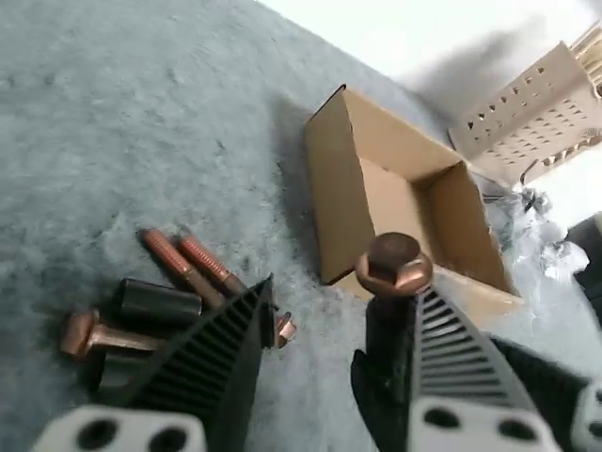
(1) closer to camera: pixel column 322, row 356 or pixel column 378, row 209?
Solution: Pixel column 322, row 356
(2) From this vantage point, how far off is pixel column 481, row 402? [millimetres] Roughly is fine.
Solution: 73 millimeters
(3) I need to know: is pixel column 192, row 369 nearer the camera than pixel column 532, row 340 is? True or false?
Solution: True
